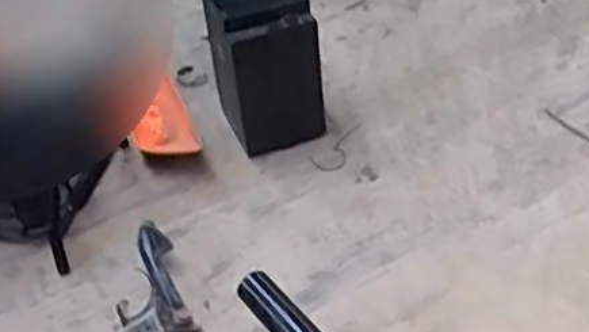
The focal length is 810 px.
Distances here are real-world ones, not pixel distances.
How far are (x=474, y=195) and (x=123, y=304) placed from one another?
59.7 cm

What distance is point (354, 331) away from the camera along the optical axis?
46.11 inches

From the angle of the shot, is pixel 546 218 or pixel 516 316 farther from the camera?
pixel 546 218

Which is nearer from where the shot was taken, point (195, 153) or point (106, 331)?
point (106, 331)

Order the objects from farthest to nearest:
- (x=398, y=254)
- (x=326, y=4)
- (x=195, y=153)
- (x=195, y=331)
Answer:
(x=326, y=4) → (x=195, y=153) → (x=398, y=254) → (x=195, y=331)

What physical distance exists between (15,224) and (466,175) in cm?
75.4

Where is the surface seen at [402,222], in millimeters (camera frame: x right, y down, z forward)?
(176, 92, 1314)

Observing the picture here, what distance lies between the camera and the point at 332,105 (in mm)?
1577

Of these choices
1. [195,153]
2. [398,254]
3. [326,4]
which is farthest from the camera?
[326,4]

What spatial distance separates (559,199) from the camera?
1.36m

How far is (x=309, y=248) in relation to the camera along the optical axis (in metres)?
1.30

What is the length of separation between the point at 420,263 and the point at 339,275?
0.417ft

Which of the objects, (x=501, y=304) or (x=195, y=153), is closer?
(x=501, y=304)

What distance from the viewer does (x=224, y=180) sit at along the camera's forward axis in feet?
4.72

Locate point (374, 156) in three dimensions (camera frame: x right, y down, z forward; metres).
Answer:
(0.145, -0.017, 1.469)

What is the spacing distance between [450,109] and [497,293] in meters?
0.49

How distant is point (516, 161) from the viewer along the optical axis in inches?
57.30

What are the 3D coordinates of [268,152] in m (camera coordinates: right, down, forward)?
(-0.048, -0.025, 1.511)

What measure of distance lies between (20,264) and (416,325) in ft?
2.02

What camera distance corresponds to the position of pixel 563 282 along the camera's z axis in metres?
1.23

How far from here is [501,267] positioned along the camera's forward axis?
123.9 centimetres

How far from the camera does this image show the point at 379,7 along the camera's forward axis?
1973mm

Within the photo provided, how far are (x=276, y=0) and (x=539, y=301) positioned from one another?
2.212 ft
